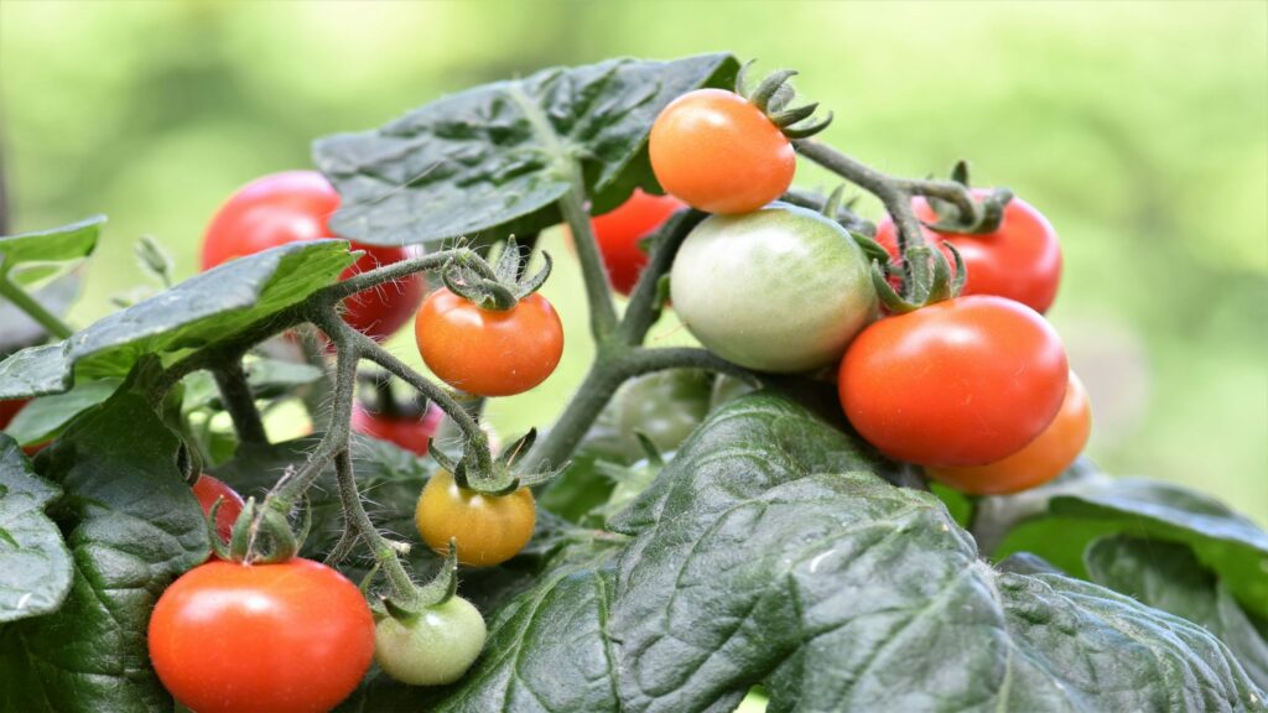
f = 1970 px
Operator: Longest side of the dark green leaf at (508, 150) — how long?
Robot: Probably 63 mm.
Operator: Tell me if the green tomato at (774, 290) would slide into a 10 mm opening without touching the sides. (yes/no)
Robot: No
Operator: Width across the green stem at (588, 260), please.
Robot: Just about 3 mm.
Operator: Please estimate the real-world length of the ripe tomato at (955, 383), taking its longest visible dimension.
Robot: I'd say 28 mm.
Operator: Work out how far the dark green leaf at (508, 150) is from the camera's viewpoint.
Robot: 301 mm, roughly.
